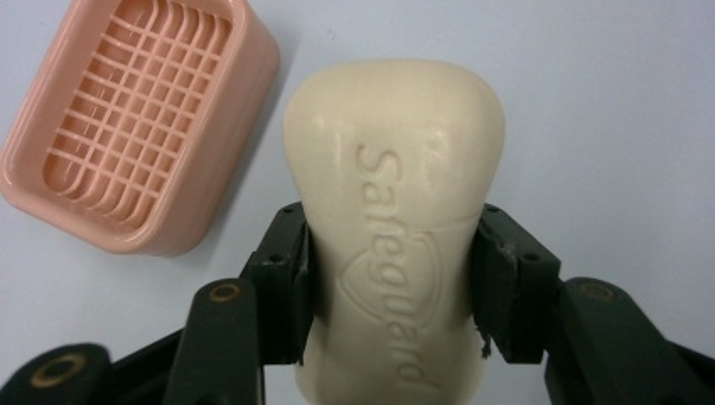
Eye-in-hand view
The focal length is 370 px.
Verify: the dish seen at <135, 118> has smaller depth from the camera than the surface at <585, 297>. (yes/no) No.
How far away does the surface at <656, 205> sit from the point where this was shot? 15.3 centimeters.
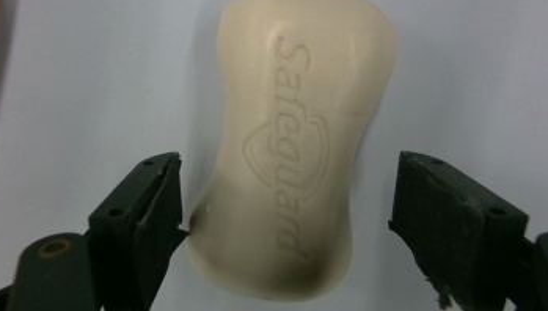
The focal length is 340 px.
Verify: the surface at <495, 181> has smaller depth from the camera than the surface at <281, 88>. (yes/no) No.
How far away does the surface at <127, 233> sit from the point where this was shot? 6.4 centimeters.
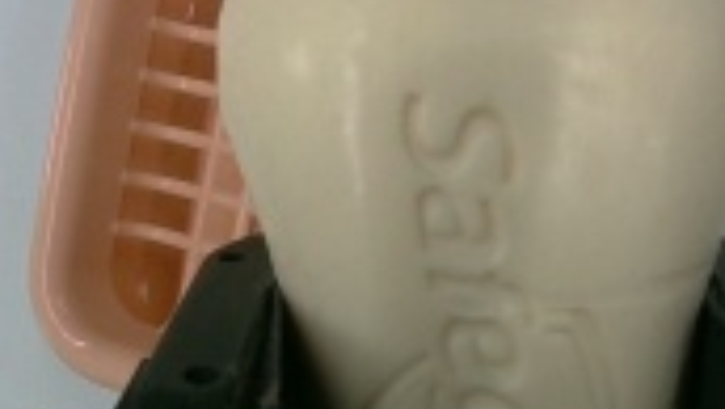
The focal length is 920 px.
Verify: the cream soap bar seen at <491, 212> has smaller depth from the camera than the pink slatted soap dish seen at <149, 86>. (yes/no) Yes.
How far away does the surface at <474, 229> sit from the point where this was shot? 7.8 centimeters.
